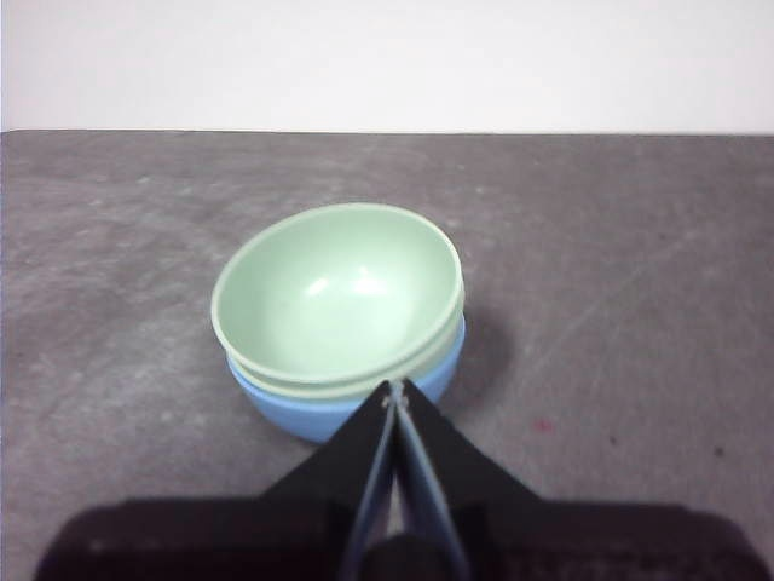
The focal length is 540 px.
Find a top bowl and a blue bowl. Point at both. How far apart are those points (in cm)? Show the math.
Top bowl: pixel (340, 293), depth ≈ 36.8 cm
Blue bowl: pixel (312, 420), depth ≈ 26.6 cm
Offset in the image plane ≈ 6.1 cm
Depth offset = 36.8 - 26.6 = 10.2 cm
Straight-line distance = sqrt(offset in the image plane^2 + depth offset^2) = sqrt(6.1^2 + 10.2^2) = 11.9 cm
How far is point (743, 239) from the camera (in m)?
0.462
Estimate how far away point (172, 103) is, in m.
0.801
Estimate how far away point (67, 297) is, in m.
0.467
